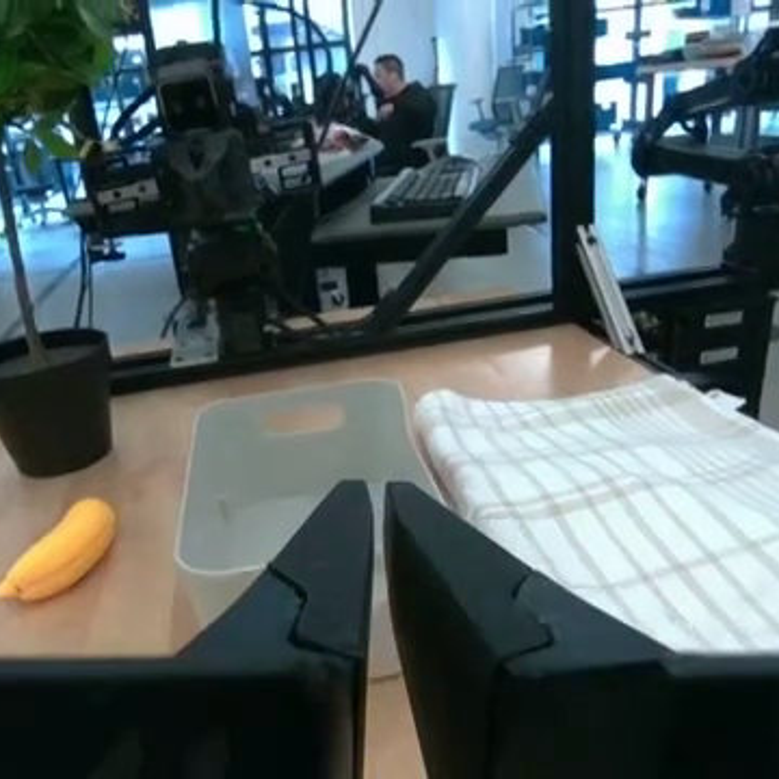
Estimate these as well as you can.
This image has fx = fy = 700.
### Relative to my gripper, is the banana on the left or the right? Use a full sentence.
To grasp the banana, the jaws have to slide left.

### Relative to my gripper, is the tupperware on the left or the right? Use a full sentence.
To grasp the tupperware, the jaws have to slide left.

### Vertical offset of the banana w.r.t. gripper axis, end-effector frame. In inches, please. Use a full sentence.
The TCP, moving up or down in the tool frame to center on the banana, needs to go 7.2 inches down.

